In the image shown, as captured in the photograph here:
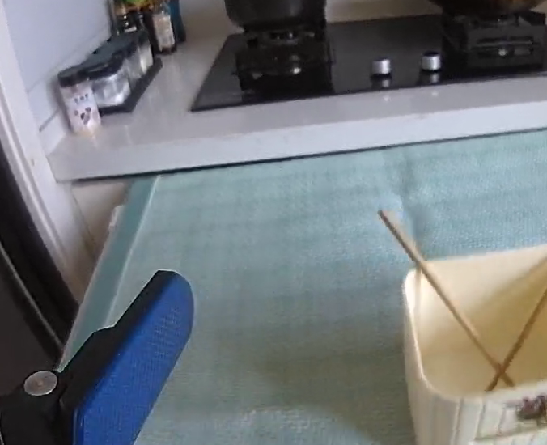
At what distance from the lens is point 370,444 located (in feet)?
1.287

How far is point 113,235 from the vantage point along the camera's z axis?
2.273 feet

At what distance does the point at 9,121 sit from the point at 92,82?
0.194 m

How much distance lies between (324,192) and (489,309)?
1.138ft

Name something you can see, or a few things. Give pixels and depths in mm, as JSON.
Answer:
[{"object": "cream holder", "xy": [504, 425], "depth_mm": 297}]

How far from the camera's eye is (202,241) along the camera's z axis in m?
0.650

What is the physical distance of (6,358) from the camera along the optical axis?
1069mm

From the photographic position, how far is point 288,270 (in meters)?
0.584

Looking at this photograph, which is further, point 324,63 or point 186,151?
point 324,63

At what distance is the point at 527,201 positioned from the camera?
594 millimetres

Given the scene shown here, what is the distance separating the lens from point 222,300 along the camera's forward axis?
563 millimetres

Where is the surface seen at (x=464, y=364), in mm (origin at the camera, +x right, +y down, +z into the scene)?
(153, 124, 387)

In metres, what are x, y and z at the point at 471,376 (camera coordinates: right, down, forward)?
(0.160, 0.136, 0.388)

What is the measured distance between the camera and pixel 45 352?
1.022 m

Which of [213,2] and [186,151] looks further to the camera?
[213,2]

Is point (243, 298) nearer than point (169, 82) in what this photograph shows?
Yes

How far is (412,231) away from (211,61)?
64.1cm

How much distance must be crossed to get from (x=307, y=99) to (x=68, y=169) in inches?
16.87
